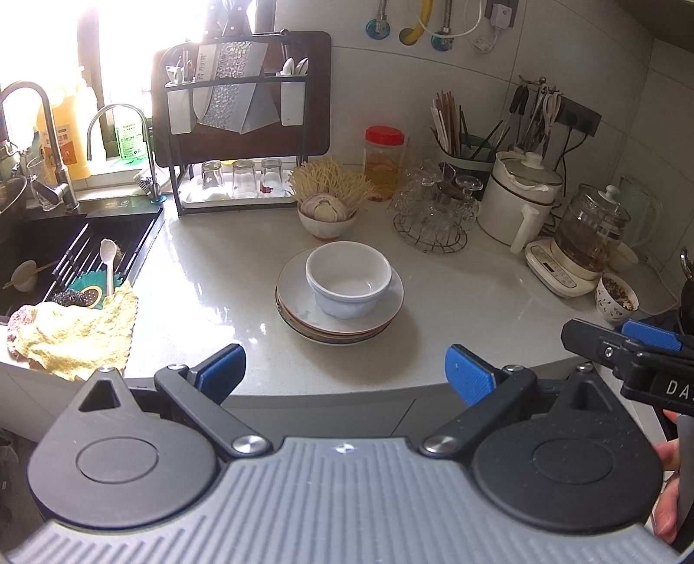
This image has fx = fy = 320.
From the camera's point of view, which is nearer: the white bowl at <348, 277> or the white pot at <520, 195>?
Answer: white bowl
What's the distance from my viewpoint to the yellow cloth at <73, 334>? [cm]
Answer: 37.9
For this image, determine the depth of the dish rack at <236, 126>. [cm]
Answer: 57.3
Give me the depth of the spot at <514, 66>. [cm]
Answer: 65.3
Looking at this photo, what's the depth of the kettle at <585, 234>? [cm]
Answer: 54.9
Can you tell how far the spot at <376, 343> is from the camera? [cm]
Answer: 46.6
